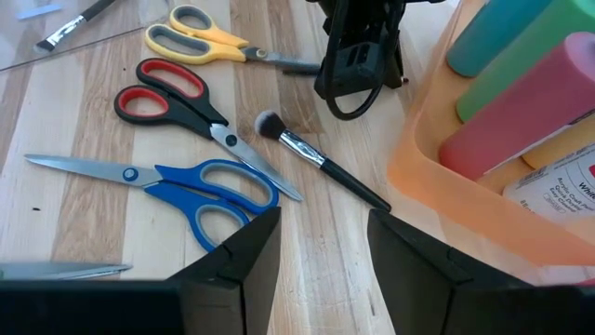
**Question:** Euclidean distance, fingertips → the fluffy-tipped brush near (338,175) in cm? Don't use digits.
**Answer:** sixteen centimetres

